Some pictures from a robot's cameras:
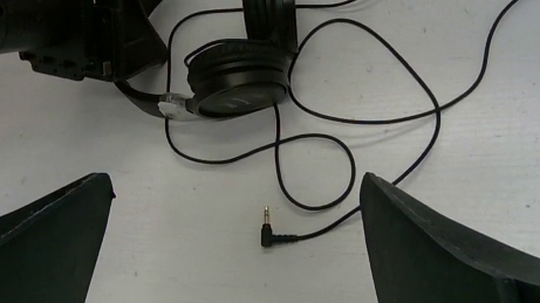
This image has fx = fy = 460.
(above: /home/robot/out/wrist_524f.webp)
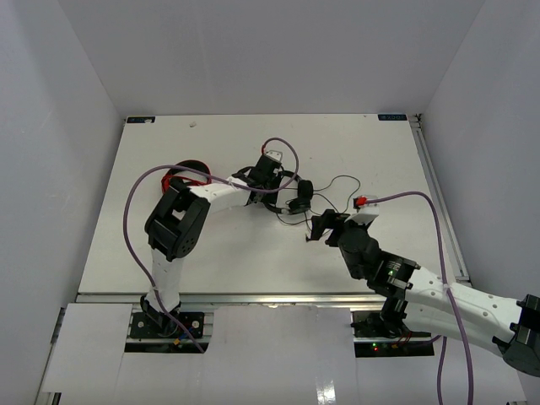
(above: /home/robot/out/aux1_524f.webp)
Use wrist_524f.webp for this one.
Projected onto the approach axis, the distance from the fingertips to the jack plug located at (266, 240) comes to 2.1 inches.
